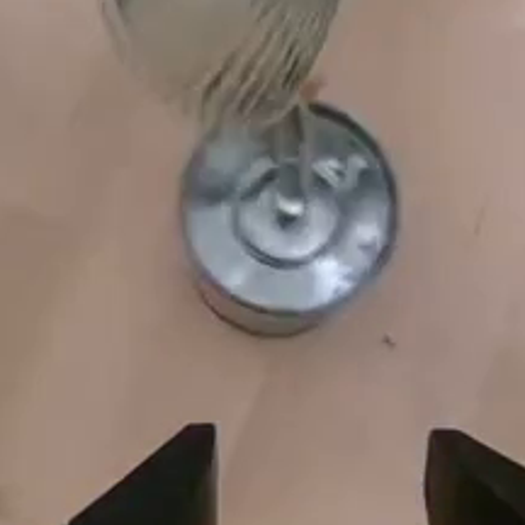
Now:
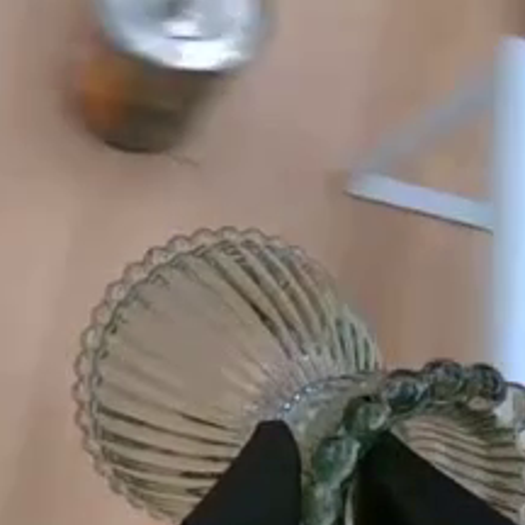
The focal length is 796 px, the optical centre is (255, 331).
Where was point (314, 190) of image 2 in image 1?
out of view
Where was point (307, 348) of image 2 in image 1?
out of view
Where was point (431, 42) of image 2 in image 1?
out of view
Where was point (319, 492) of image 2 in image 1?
moved
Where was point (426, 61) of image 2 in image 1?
out of view
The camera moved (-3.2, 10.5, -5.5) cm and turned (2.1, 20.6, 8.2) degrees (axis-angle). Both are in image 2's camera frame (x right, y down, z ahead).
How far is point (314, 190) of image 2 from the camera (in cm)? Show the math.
In image 1: out of view, so can't triangulate
Depth by eye ≈ 43.0 cm
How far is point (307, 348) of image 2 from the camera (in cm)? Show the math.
In image 1: out of view, so can't triangulate
Depth by eye ≈ 14.1 cm
